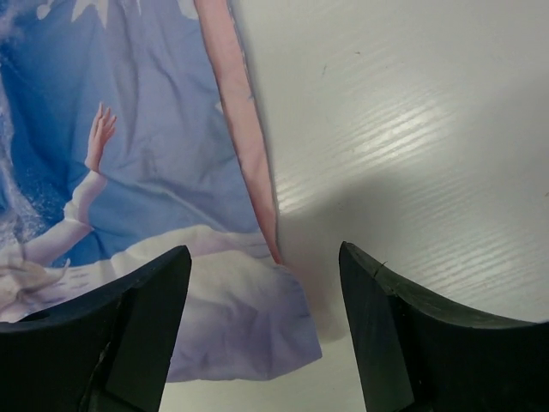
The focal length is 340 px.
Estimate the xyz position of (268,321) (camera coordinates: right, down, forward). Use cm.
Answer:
(-0.4, 6.5, 19.5)

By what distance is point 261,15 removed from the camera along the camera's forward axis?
7.57 inches

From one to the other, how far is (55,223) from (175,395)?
0.473 feet

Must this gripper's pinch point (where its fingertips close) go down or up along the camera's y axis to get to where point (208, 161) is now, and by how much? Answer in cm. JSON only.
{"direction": "up", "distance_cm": 4.7}

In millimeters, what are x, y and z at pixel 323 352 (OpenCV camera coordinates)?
(28, 84, 198)

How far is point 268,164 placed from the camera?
19.8cm

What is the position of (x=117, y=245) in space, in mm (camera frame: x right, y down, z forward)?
(-104, 24, 222)

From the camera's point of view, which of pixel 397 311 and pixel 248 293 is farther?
pixel 248 293

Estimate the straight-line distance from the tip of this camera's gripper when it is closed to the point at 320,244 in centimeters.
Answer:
5.4

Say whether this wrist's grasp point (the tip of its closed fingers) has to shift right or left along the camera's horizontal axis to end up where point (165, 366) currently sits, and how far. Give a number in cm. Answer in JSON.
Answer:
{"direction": "left", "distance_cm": 3.3}

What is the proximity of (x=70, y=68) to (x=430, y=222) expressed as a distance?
23.8 centimetres

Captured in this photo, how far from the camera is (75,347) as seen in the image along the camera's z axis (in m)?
0.065

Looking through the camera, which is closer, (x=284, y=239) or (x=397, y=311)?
(x=397, y=311)

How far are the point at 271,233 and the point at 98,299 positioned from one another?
0.120 m

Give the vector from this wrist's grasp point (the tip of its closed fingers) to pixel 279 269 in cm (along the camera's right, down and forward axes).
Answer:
(0.7, 1.7, 5.0)

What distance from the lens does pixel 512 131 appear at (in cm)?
16.4

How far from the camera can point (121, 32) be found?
211mm

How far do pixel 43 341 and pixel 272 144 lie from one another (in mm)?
156

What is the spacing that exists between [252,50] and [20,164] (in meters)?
0.183

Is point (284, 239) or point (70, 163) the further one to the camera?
point (70, 163)

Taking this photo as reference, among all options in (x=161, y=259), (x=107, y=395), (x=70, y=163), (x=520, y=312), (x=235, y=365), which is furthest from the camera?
(x=70, y=163)

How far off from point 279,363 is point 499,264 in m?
0.127

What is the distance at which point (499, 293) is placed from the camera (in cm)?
17.1

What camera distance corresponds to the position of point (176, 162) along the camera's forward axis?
0.684 feet

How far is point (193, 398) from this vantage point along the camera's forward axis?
223 mm

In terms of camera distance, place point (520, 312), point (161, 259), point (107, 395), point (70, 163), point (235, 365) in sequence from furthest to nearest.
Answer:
point (70, 163), point (235, 365), point (520, 312), point (161, 259), point (107, 395)

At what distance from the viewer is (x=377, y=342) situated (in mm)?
95
